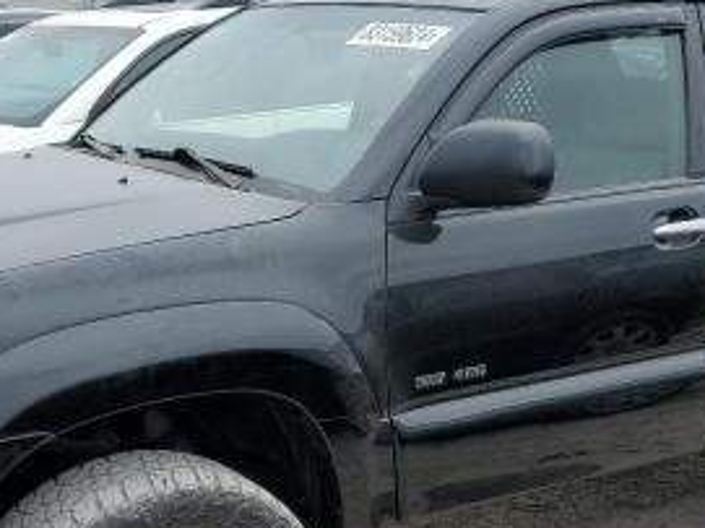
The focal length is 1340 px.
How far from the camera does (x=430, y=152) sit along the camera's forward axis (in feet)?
10.00

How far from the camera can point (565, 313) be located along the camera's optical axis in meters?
3.24

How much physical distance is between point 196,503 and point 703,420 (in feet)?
5.24

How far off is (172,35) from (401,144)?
4499 mm

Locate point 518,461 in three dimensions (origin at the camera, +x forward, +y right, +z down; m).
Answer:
(3.21, 0.40, 0.48)

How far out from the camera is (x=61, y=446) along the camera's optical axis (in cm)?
271

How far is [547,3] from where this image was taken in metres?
3.42

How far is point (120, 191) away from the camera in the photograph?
3.14 m

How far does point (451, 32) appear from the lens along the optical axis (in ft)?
10.9

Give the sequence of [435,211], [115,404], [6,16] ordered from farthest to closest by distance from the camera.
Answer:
[6,16] > [435,211] > [115,404]

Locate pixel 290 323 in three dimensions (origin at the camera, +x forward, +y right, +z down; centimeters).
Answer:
(277, -13, 12)

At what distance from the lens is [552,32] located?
11.2 feet

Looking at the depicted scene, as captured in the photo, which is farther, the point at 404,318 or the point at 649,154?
the point at 649,154

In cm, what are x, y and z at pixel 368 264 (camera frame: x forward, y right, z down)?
(295, 3, 0)

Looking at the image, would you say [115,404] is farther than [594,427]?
No

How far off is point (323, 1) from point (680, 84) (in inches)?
41.1

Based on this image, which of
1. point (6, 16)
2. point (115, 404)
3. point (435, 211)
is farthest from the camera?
point (6, 16)

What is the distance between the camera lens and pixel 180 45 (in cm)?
423

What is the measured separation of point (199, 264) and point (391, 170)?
0.55 meters

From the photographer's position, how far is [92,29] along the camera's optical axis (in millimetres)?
7514

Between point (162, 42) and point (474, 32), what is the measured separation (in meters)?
4.17

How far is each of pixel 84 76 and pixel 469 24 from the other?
4002 millimetres
